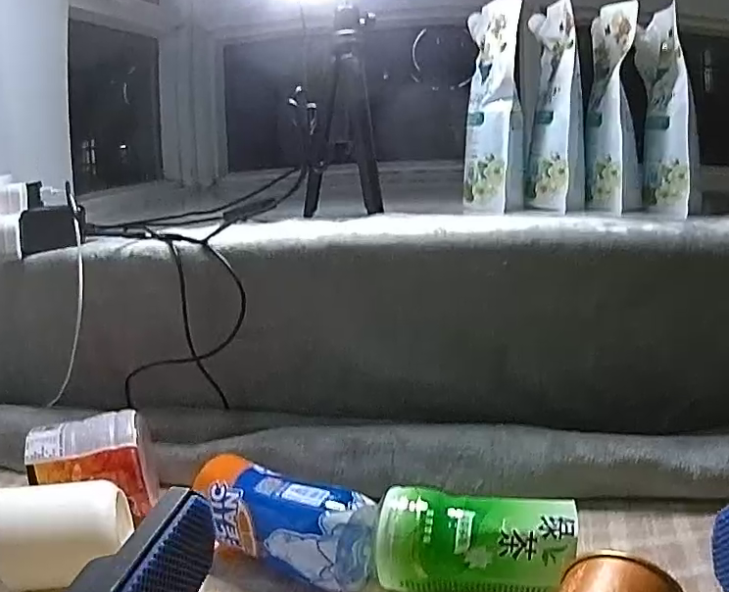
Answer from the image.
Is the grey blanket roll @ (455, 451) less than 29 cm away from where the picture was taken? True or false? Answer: false
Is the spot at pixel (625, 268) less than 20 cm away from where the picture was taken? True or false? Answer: false
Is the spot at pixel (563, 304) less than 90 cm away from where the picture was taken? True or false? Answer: true
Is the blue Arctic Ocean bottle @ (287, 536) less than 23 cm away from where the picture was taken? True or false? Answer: false
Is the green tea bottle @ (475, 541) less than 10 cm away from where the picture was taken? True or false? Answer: false
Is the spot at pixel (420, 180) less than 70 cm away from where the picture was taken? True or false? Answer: false
